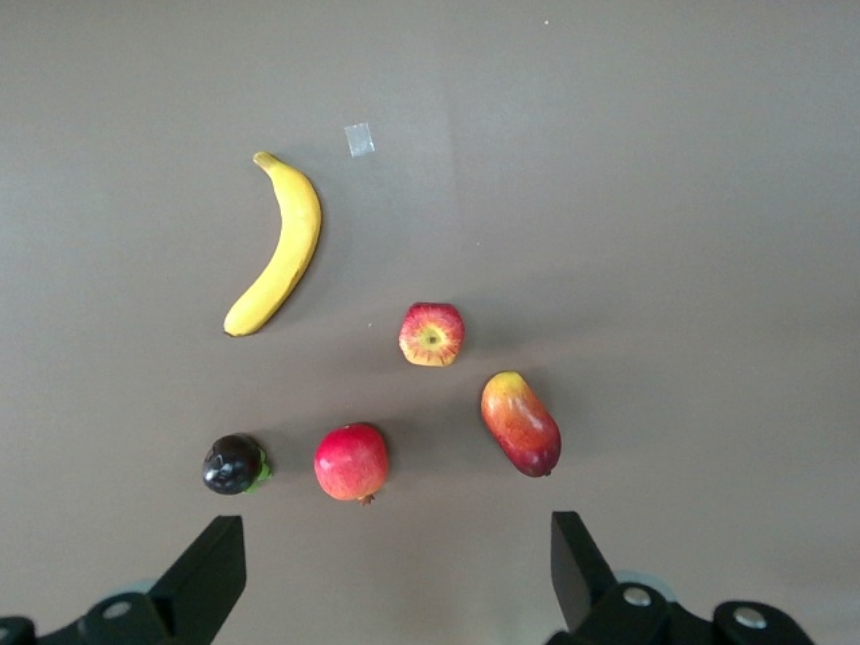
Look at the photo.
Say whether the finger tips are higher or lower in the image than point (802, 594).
Higher.
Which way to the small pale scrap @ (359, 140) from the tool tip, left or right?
Left.
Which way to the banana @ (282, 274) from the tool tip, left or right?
Left.
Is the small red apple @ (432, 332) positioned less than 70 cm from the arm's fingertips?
Yes.
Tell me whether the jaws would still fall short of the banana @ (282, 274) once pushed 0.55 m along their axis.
No.
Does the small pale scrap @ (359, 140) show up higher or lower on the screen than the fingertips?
Higher.
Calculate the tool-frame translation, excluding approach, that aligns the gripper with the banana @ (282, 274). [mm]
Left 142 mm / up 84 mm.
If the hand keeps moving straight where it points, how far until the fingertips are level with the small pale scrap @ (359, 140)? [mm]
Approximately 380 mm.
